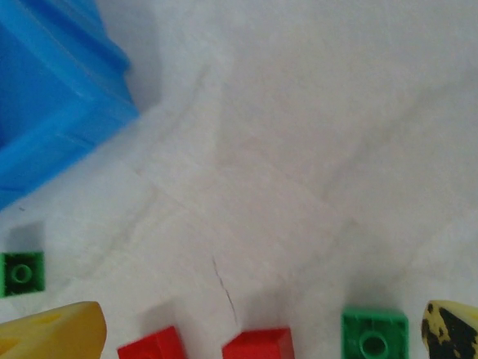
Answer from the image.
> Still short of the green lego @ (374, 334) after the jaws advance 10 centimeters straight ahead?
no
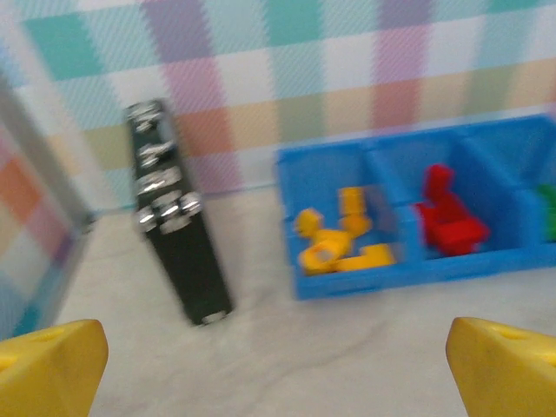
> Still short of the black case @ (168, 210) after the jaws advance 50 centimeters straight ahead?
no
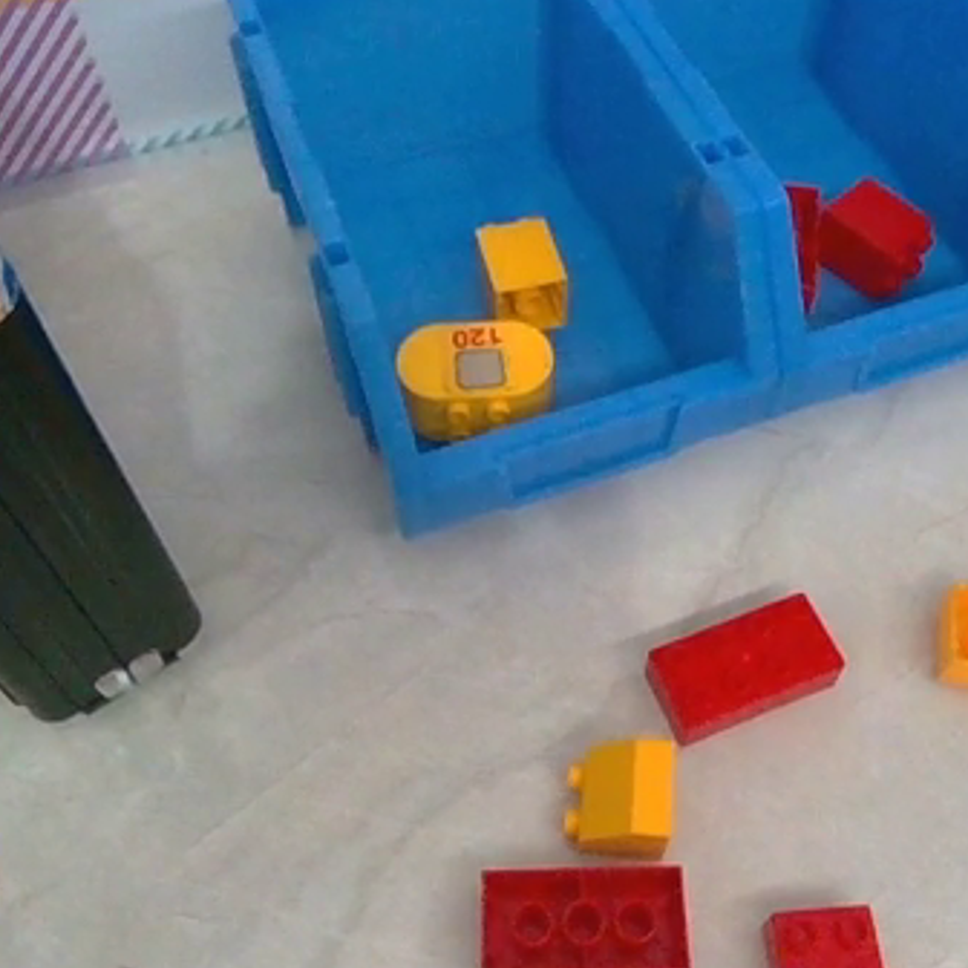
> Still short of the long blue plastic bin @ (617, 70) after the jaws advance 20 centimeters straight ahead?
yes
